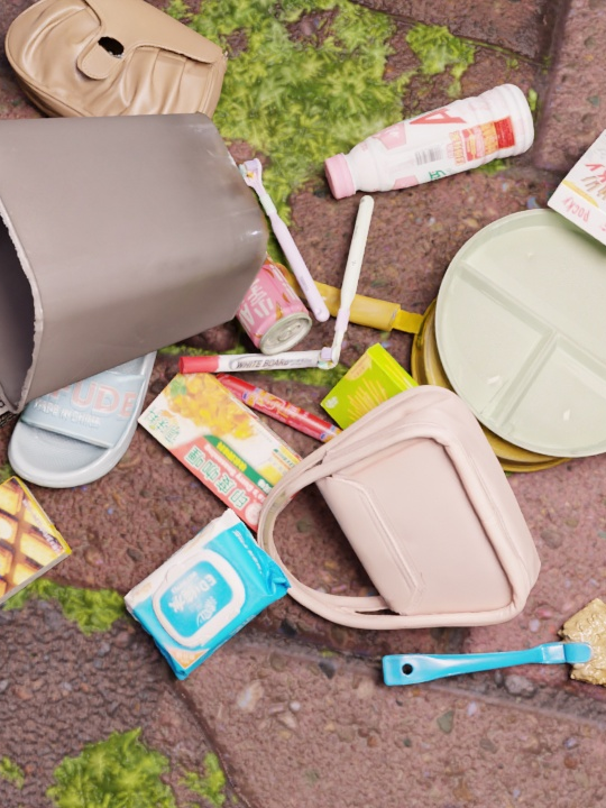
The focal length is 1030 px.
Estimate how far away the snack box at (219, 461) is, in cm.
95.1
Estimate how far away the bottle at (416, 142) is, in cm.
99.4
